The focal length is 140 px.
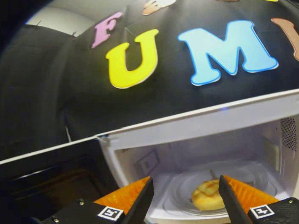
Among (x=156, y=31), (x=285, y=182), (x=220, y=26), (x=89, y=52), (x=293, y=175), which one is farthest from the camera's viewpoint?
(x=89, y=52)

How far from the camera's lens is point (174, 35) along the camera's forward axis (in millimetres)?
511

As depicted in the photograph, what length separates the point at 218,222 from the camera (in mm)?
133

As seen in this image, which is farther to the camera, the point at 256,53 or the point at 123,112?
the point at 123,112

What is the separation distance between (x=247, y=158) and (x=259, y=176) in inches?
3.95

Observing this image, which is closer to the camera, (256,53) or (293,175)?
(293,175)

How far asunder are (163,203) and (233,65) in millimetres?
515

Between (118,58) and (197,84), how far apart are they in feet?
1.412

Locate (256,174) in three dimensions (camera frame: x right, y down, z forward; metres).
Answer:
(0.230, 0.161, 0.207)

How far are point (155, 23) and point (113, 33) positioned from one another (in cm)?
28.7

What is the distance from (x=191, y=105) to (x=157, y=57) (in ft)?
0.897

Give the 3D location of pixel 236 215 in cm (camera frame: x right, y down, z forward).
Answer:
(5.4, 8.4, 5.5)

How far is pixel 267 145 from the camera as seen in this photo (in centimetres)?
21.6

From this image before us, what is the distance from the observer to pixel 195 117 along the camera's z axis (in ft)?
0.388

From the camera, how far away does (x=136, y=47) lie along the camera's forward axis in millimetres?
599

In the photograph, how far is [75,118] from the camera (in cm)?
75.6

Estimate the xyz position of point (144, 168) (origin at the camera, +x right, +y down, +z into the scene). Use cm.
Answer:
(-1.5, 13.3, 26.7)

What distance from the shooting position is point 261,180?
0.181 metres

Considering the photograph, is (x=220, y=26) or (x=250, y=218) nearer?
(x=250, y=218)

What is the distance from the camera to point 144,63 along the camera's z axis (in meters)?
0.568

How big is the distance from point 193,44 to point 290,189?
1.932 feet

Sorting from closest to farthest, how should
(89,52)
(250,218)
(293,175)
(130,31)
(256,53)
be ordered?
1. (250,218)
2. (293,175)
3. (256,53)
4. (130,31)
5. (89,52)

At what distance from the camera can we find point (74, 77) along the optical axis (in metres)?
0.791
